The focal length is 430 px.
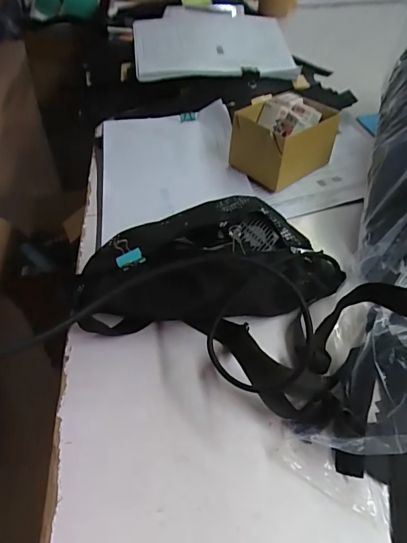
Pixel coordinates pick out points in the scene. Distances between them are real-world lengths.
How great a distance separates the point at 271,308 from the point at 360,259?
10.8 centimetres

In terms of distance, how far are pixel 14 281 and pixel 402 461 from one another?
0.95 meters

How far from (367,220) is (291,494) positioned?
11.31 inches

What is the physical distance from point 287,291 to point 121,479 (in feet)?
0.76

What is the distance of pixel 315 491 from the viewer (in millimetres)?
350

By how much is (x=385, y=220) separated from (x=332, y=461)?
241 mm

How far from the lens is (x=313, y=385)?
377 millimetres

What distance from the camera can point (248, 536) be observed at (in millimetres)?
328

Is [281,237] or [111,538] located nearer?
[111,538]

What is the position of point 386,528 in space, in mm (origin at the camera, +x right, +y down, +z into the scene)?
(141, 198, 330)

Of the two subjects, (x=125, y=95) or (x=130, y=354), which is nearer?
(x=130, y=354)

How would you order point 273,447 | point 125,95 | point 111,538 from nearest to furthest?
1. point 111,538
2. point 273,447
3. point 125,95

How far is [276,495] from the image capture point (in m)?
0.35

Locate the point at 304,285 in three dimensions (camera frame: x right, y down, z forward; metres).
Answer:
(0.109, 0.015, 0.462)

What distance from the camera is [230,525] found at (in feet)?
1.09

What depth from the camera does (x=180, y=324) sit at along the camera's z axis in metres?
0.47

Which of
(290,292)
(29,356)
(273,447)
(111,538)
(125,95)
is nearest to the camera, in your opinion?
(111,538)

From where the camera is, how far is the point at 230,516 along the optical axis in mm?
336

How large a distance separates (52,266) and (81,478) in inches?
30.57

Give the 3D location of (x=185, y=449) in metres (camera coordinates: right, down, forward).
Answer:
(-0.015, 0.154, 0.372)

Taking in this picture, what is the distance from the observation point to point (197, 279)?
409 millimetres

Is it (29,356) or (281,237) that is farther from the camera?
(29,356)

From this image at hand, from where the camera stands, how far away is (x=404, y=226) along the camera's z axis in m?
0.43
